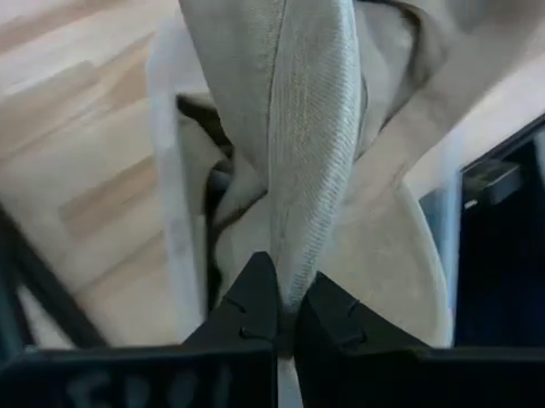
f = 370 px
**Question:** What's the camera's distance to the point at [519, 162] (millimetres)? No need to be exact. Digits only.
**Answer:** 485

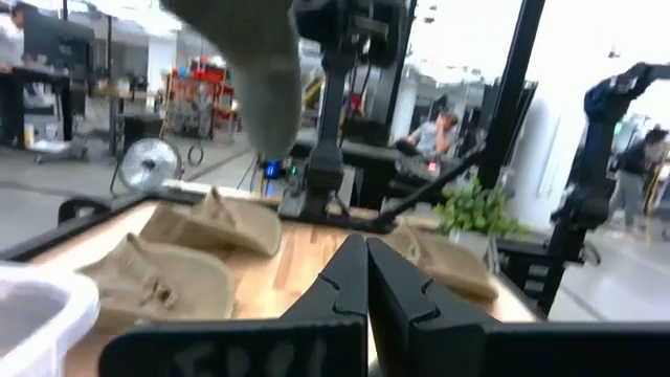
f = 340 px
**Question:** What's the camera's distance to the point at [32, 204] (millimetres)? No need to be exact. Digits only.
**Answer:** 2169

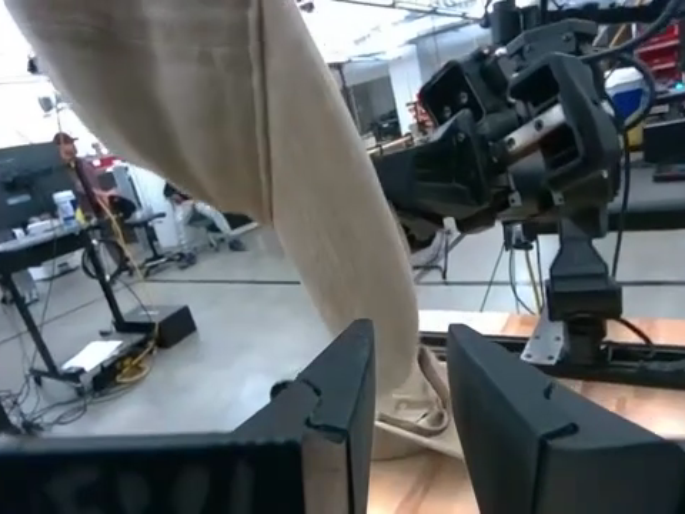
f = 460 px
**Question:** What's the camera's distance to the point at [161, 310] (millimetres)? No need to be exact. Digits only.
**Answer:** 3563

